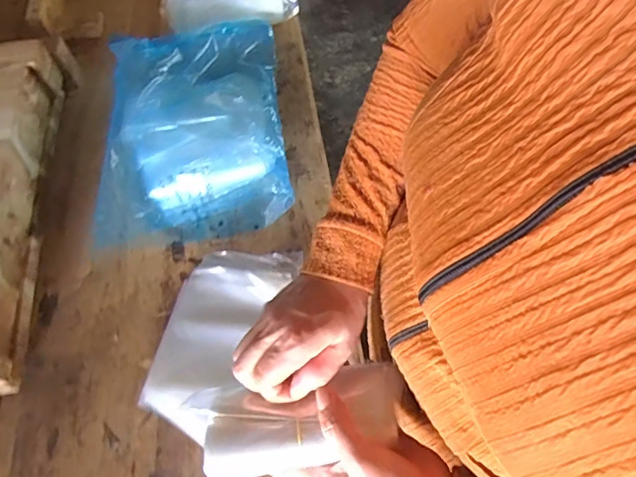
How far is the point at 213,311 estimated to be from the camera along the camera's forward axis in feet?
1.676

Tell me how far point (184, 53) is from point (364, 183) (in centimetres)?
37.8

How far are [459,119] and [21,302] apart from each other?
483mm

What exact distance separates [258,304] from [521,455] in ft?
1.145

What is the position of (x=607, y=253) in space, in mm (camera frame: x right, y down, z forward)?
(102, 5, 169)

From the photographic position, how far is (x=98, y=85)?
0.674 metres

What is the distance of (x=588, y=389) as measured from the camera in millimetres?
173

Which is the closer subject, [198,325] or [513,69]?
[513,69]

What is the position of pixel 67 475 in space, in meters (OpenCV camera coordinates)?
(-0.236, 0.222, 0.459)

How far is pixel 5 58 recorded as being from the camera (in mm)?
561

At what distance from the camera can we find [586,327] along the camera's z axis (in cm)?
17.4

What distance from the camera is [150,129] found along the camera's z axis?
1.852 ft

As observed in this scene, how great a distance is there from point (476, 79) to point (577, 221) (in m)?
0.105

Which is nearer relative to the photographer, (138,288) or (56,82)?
(138,288)

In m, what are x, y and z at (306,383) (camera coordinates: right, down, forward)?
(-0.009, 0.108, 0.363)

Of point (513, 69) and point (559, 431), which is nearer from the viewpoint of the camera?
point (559, 431)

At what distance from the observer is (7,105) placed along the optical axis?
522 millimetres

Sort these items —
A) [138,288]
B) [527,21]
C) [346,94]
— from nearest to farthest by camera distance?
[527,21] < [138,288] < [346,94]

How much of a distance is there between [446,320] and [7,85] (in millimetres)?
569

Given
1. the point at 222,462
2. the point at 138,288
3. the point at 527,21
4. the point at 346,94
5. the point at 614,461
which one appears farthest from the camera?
the point at 346,94

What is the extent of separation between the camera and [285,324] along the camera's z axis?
35.4 centimetres

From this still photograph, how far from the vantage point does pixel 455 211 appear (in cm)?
23.7

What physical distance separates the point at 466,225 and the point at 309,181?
0.374m
